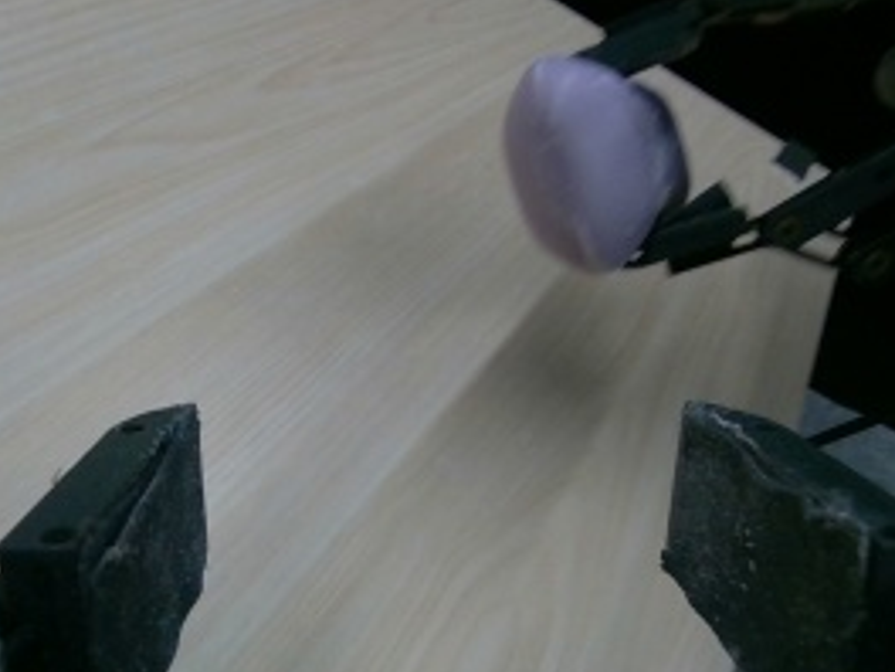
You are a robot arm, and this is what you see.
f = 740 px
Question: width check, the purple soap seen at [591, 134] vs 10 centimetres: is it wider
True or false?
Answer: False

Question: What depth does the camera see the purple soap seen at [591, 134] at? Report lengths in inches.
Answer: About 7 inches

